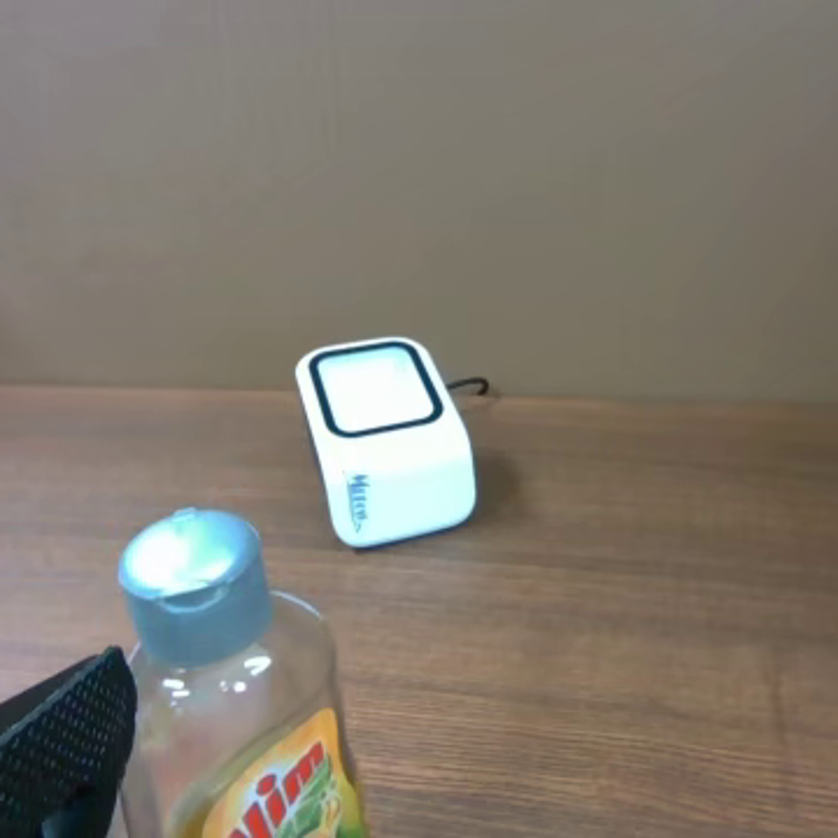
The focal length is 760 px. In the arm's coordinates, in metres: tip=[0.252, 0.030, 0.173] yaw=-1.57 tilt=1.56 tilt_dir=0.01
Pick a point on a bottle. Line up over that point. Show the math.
Bottle: at (238, 767)
Spot straight below the gripper: below the picture
Gap right in the picture ≈ -0.064 m
Gap up in the picture ≈ 0.055 m
Picture right, in the arm's axes = (cos(yaw), sin(yaw)) = (cos(-1.57), sin(-1.57)) = (0.001, -1.000)
Picture up, in the arm's axes = (-sin(yaw), cos(yaw)) = (1.000, 0.001)
Move = gap right × picture right + gap up × picture up = -0.064 × (0.001, -1.000) + 0.055 × (1.000, 0.001) = (0.055, 0.064) m
Goal = tip + move = (0.252, 0.030) + (0.055, 0.064) = (0.307, 0.094) m
Length of the move = √(0.055² + 0.064²) = 0.084 m
Lined up already (within 0.02 m)? 0.084 ≥ 0.02, so no
